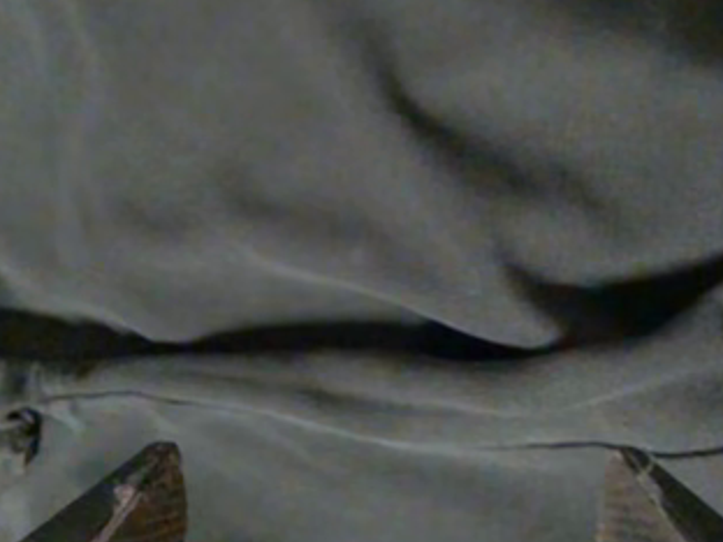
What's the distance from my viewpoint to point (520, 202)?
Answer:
Approximately 18.3cm.
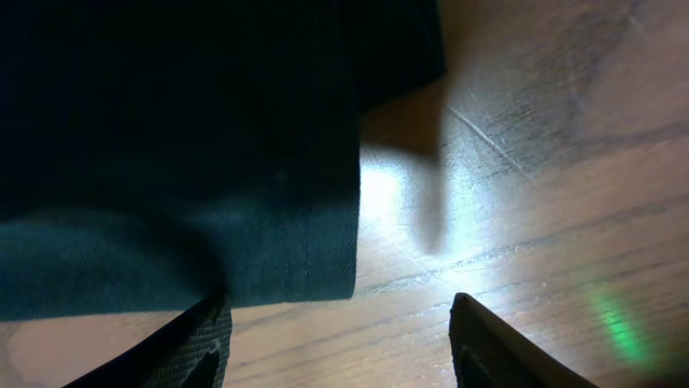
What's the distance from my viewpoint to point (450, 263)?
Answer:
Approximately 10.7cm.
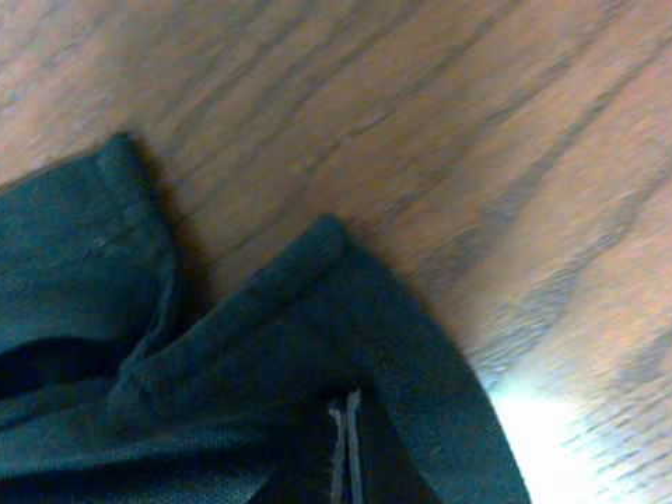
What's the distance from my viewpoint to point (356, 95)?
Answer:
Approximately 8.8cm.
